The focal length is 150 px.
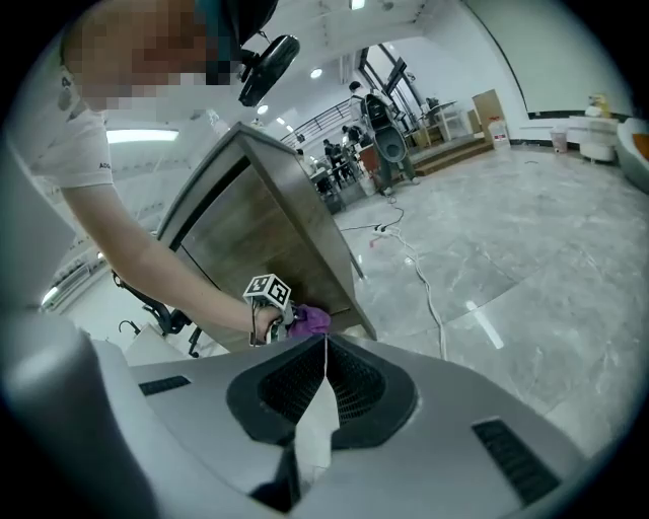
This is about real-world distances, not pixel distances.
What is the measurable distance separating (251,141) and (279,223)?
7.75 inches

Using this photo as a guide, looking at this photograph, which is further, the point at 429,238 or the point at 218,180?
the point at 429,238

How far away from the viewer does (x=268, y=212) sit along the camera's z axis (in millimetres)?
321

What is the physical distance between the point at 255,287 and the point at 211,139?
380.3cm

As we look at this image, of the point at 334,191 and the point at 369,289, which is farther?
the point at 334,191

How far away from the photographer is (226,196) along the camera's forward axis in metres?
0.307

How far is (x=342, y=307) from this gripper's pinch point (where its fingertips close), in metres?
0.357

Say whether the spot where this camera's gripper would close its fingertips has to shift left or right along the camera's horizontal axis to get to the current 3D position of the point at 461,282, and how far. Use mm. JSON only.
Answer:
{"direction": "right", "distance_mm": 559}

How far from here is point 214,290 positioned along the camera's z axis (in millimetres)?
263

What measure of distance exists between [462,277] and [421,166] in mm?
2413

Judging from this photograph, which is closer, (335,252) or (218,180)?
(218,180)

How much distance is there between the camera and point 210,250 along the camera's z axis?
1.270 ft

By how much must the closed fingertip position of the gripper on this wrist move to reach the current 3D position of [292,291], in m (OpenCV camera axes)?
(-0.088, 0.040, 0.323)

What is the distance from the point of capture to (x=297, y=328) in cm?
41.9

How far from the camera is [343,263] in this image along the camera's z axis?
544 millimetres

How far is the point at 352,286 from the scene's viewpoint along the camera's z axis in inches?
20.19

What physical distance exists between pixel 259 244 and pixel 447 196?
1547 mm

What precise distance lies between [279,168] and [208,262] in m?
0.347

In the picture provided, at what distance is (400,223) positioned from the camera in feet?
3.805

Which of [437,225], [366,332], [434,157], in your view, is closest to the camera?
[366,332]

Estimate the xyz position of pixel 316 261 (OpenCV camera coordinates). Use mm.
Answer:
(-21, 5, 372)

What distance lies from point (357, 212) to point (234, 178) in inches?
76.39

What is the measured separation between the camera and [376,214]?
1.607 meters

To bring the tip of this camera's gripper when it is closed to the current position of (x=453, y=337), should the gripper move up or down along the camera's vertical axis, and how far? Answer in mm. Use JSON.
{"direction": "down", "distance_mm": 197}

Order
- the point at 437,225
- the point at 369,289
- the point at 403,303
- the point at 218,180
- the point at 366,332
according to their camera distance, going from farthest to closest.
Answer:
the point at 437,225 → the point at 369,289 → the point at 403,303 → the point at 366,332 → the point at 218,180

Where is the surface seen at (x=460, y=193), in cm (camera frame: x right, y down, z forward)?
(116.7, -57.1, 101.1)

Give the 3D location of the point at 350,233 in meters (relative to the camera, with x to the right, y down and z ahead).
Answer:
(0.251, -0.260, 1.538)
